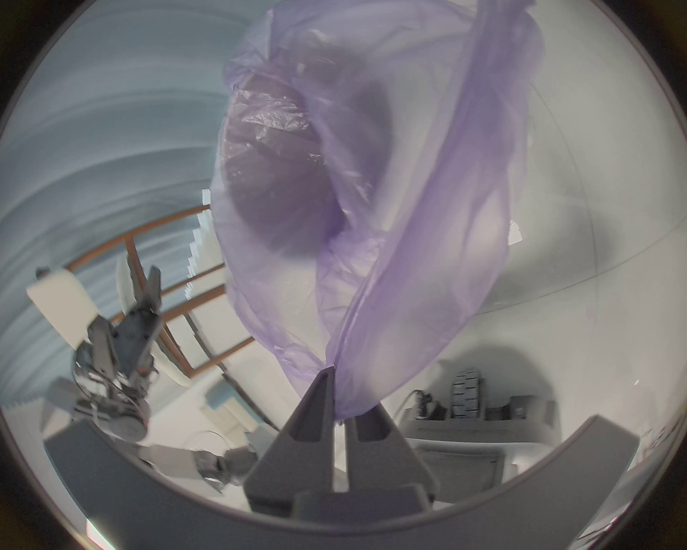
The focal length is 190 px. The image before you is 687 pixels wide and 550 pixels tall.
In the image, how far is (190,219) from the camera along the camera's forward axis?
72.4 centimetres

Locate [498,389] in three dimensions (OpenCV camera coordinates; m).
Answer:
(0.401, 0.292, 0.336)

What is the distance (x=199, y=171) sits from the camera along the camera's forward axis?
1.671 feet

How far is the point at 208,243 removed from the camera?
861mm

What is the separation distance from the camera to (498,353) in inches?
12.64

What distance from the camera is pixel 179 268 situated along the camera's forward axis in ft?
3.560

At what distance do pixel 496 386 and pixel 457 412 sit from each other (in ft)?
0.469

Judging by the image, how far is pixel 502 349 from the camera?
1.028 feet

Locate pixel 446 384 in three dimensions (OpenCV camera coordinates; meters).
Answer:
(0.282, 0.297, 0.420)

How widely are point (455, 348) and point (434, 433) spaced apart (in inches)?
7.65

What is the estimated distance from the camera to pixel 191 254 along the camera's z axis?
3.382 ft

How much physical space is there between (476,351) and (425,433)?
213 millimetres

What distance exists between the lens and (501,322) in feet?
0.974

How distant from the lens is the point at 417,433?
0.947ft

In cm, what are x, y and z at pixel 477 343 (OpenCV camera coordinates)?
(30.0, 15.0, 34.2)
